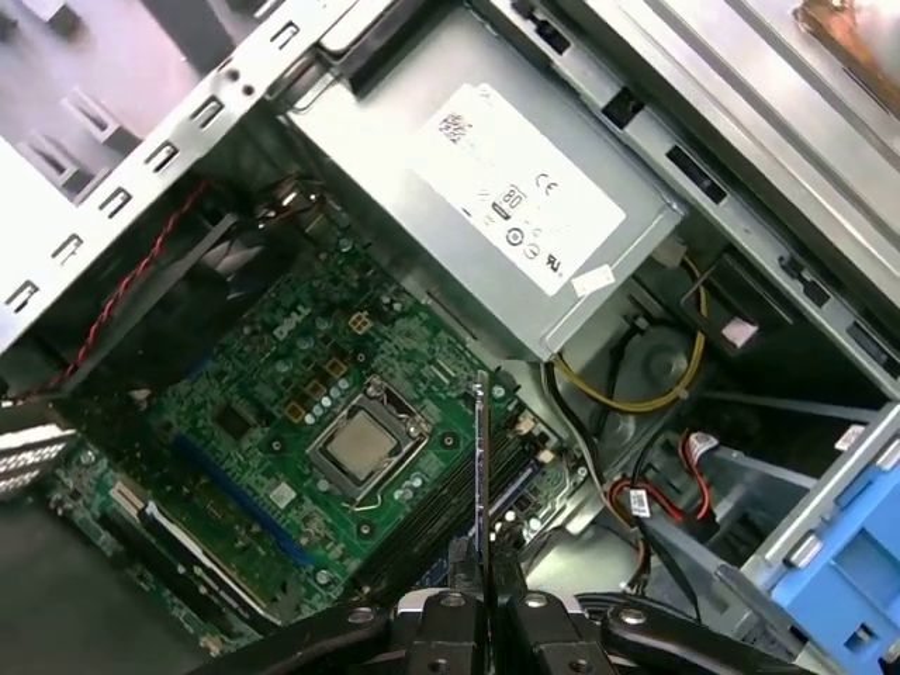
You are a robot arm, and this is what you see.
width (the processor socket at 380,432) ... 0.07 m
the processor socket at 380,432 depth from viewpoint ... 0.34 m
